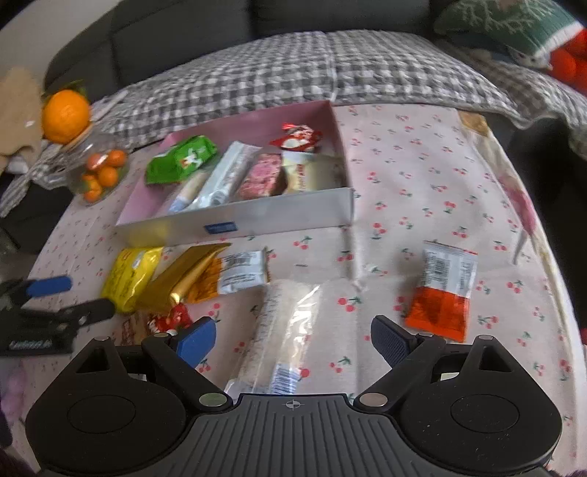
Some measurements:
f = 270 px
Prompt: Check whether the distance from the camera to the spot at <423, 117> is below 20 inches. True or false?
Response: true

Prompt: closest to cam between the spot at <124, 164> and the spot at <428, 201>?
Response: spot at <428, 201>

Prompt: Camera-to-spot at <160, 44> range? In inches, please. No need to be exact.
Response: 26

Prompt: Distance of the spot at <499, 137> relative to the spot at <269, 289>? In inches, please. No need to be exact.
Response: 19

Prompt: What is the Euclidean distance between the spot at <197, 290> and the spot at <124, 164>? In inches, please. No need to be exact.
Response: 14

